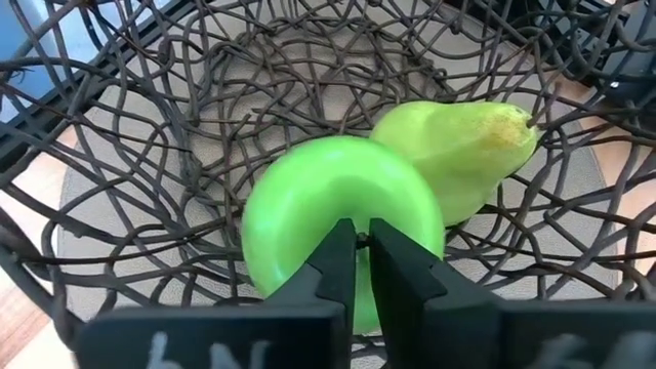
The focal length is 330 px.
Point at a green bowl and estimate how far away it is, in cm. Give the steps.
Location: (340, 178)
Edges: (241, 229), (429, 186)
Span in pixels = sqrt((429 - 241)**2 + (229 - 186)**2) = 193 px
Real span ~ 6.7 cm
Depth = focal length * real span / span in pixels = 330 * 6.7 / 193 = 11.5 cm
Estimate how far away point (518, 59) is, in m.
0.266
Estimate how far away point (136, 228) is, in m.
0.200
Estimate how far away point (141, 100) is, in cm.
23.3
